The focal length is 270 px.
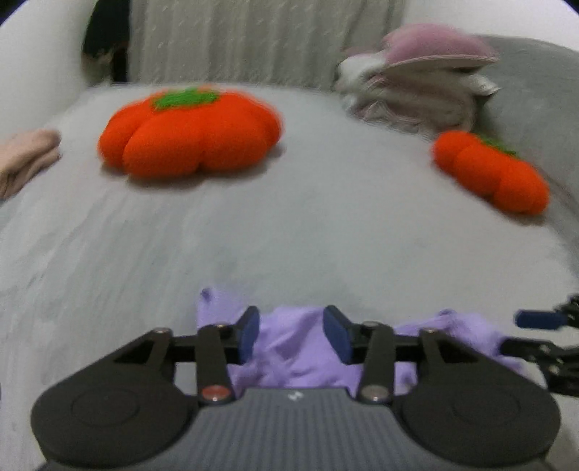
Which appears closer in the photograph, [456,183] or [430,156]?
[456,183]

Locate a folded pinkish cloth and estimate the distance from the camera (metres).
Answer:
(422, 99), 0.821 metres

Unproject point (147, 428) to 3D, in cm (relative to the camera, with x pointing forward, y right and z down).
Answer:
(4.2, -3.2, 3.9)

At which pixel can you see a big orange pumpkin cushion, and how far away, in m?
[188,133], 0.373 m

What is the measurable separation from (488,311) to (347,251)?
0.713 ft

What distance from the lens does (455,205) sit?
50.2 centimetres

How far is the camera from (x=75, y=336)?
0.19m

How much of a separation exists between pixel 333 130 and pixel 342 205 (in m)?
0.40

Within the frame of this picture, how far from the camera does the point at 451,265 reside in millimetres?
352

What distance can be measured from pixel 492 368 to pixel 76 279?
0.35 metres

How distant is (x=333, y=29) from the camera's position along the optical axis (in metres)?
1.70

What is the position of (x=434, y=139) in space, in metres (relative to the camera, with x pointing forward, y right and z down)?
(0.889, 0.536, -0.421)

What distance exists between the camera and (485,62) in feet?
1.91

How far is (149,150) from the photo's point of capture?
0.35m

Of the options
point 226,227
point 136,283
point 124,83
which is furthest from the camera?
point 124,83

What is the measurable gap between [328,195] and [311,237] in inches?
4.69

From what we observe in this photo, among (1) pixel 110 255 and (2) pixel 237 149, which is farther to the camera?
(2) pixel 237 149

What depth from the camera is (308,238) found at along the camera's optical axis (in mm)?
348

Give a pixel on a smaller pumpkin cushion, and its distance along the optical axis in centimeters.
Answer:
(492, 170), 49.1 centimeters

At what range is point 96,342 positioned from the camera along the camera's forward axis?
190 millimetres

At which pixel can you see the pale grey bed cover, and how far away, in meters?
(289,232), 0.353 meters

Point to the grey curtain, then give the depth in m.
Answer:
(253,39), 1.709 m
